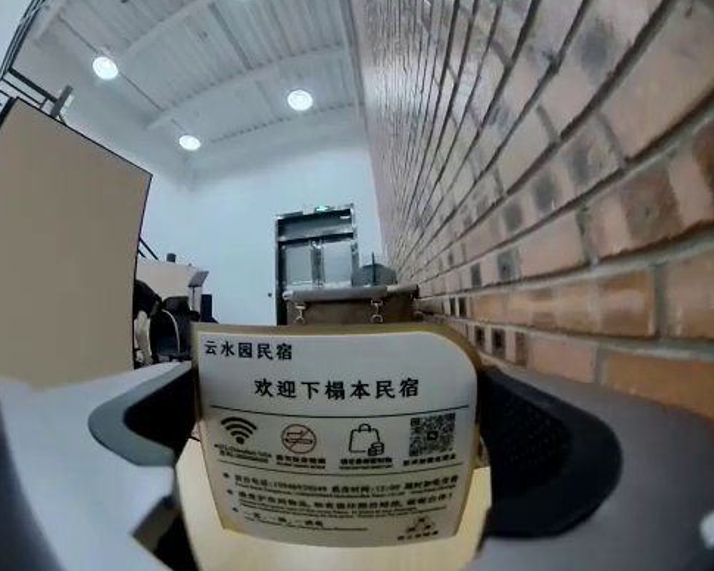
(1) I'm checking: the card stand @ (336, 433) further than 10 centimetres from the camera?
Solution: No
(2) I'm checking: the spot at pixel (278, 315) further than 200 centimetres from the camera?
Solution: Yes
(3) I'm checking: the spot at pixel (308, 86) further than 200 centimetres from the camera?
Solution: Yes
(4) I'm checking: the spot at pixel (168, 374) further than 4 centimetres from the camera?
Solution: Yes
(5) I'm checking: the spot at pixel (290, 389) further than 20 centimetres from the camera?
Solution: No
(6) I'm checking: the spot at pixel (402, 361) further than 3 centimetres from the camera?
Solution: Yes
